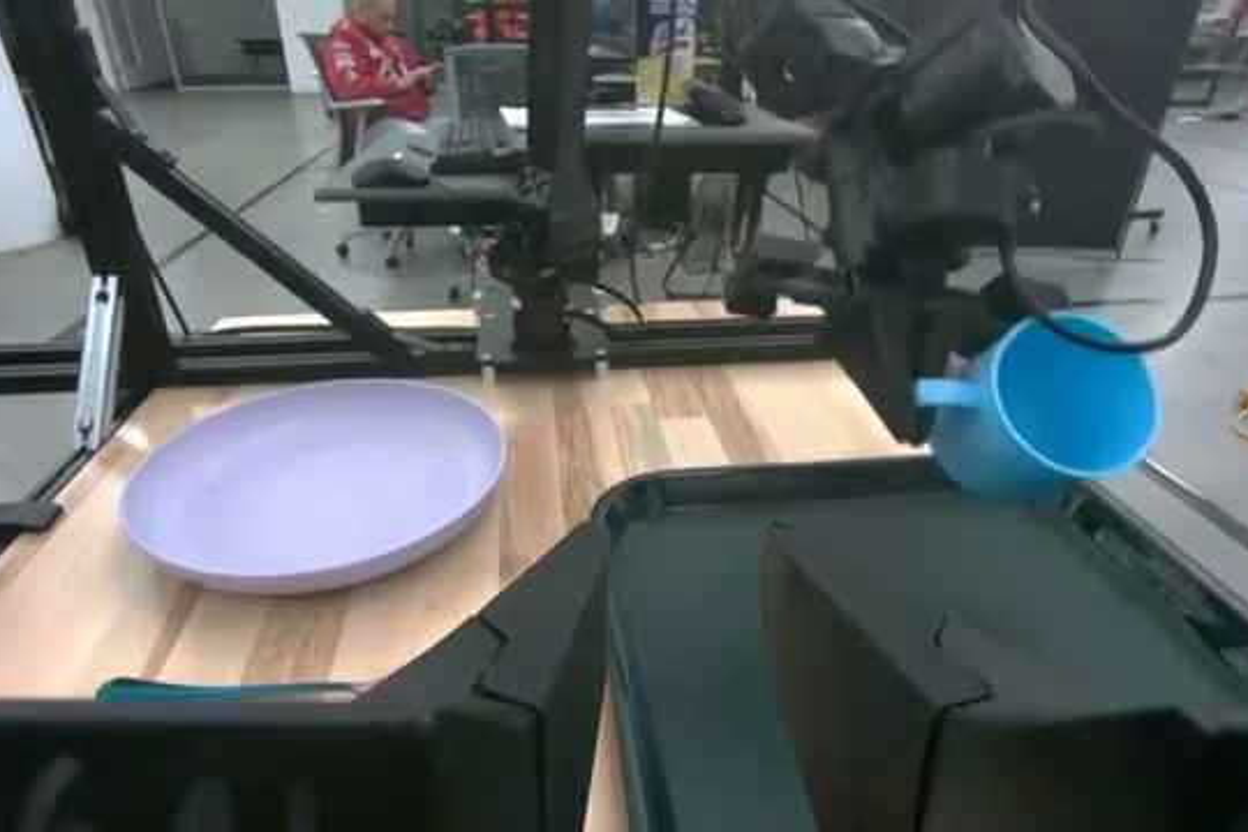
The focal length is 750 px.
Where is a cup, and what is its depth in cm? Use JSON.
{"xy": [1050, 412], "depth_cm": 40.1}
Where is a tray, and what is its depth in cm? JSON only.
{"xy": [1055, 574], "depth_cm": 46.8}
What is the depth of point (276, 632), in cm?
42.0
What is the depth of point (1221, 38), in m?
4.699
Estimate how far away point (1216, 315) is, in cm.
320.8
